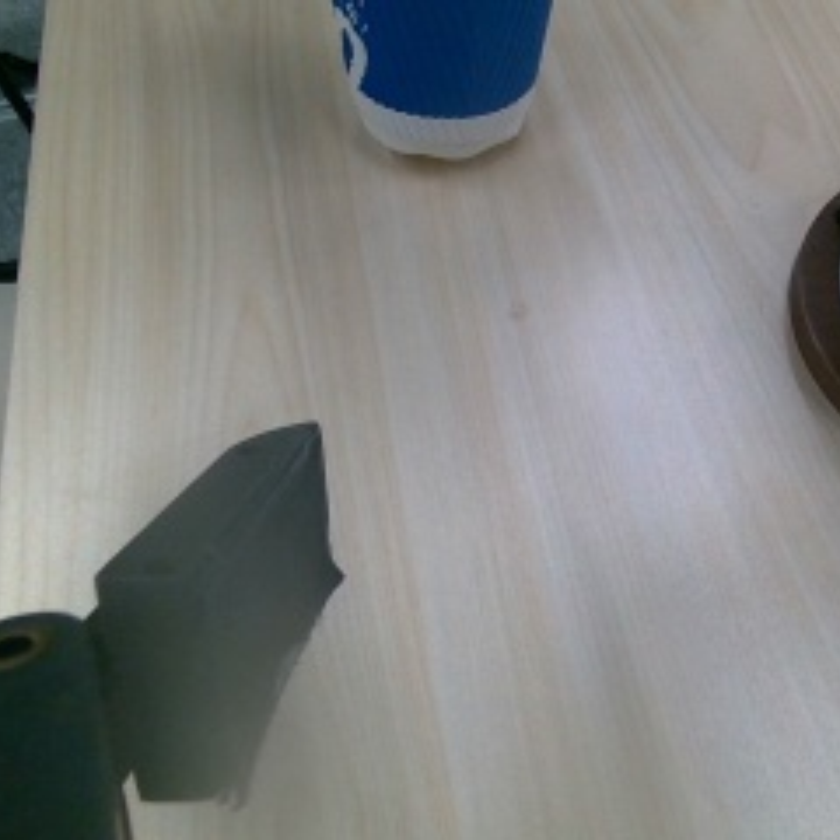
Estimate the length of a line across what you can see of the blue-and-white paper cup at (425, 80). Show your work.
True size ~ 5.5 cm
Opposite edges: (351, 80), (533, 80)
Apparent size = 533 - 351 = 182 px
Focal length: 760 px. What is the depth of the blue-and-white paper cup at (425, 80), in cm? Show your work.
Distance = focal length * true size / apparent size = 760 * 5.5 / 182 = 23.0 cm
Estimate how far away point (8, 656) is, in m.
0.063
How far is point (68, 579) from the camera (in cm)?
19.3
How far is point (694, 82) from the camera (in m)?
0.266
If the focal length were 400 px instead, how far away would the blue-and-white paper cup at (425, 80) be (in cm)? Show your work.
Distance = focal length * true size / apparent size = 400 * 5.5 / 182 = 12.1 cm
